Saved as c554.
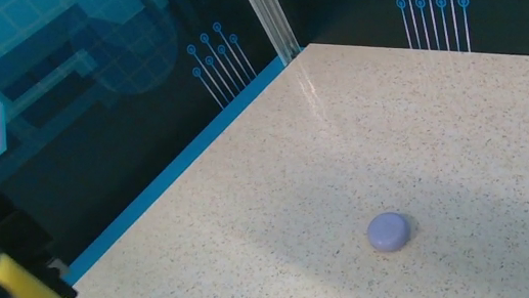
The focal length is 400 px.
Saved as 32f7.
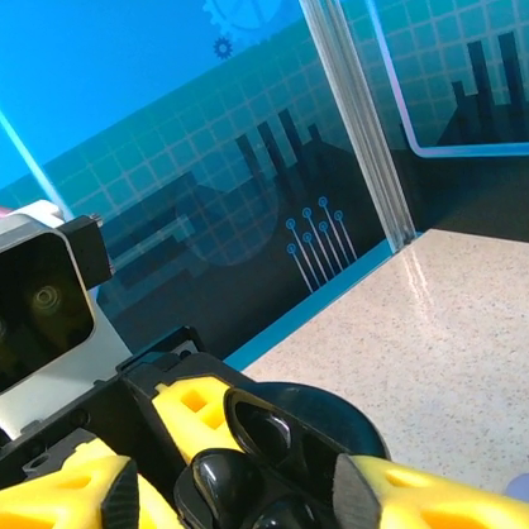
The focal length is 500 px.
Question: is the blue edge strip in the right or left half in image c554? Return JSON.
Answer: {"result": "left"}

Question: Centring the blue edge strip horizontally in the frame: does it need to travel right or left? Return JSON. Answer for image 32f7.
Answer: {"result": "left"}

